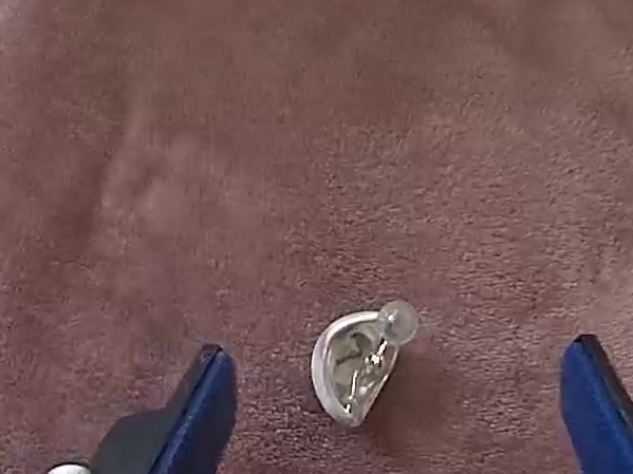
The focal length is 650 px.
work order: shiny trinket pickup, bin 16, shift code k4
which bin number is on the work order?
the work order says bin 16.
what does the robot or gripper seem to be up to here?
it looks like it's getting ready to pick up a small shiny item from a soft cloth.
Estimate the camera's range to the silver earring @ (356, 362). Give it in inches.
~5.4 in
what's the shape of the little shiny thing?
a teardrop with a small ball on one end
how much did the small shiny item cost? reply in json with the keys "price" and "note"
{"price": null, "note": "can't tell the price from a photo"}
